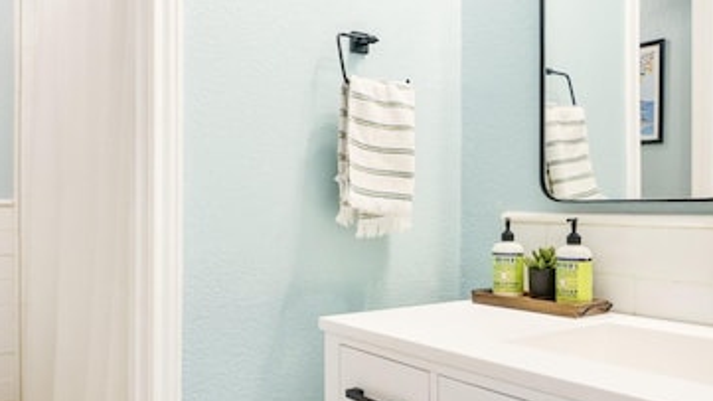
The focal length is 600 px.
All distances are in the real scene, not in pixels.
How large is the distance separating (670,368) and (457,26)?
1.06m

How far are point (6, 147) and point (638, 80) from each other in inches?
89.4

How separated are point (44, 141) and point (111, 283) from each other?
2.96 feet

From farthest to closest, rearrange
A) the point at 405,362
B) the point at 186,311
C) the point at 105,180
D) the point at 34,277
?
the point at 34,277, the point at 105,180, the point at 186,311, the point at 405,362

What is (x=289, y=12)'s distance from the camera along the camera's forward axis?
1.47 meters

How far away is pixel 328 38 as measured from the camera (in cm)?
155

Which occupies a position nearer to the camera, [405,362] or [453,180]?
[405,362]

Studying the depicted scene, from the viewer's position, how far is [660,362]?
1.20 meters

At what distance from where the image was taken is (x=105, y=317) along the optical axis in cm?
158

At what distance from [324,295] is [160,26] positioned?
76 centimetres

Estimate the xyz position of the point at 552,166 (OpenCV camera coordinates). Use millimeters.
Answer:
(471, -82, 1574)

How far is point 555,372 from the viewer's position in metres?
0.89

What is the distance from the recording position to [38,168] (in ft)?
7.16

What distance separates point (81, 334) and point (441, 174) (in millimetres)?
1195

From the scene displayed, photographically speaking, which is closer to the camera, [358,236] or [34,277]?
[358,236]

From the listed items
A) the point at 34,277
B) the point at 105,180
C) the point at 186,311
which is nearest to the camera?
the point at 186,311

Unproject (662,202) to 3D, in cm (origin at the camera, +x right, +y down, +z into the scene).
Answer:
(63, 1, 137)

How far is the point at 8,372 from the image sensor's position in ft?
7.65

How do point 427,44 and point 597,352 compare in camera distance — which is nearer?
point 597,352

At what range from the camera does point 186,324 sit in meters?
1.31

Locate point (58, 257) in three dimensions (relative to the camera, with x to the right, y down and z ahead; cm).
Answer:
(-103, 20, 195)

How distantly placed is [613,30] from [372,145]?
0.60 meters

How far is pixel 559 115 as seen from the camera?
1.57 metres
